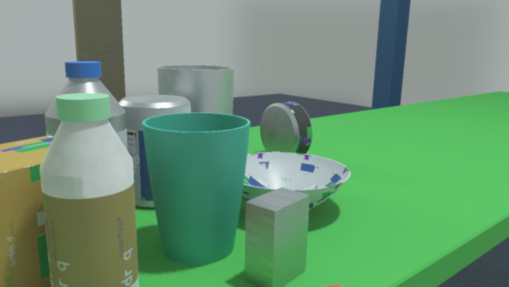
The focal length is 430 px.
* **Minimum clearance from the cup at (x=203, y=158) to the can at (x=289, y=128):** 23 centimetres
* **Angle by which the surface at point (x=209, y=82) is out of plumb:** 0 degrees
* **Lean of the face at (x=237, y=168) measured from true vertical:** 6 degrees
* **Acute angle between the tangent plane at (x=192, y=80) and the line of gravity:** 0 degrees
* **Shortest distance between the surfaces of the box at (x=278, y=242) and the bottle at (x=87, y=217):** 7 centimetres
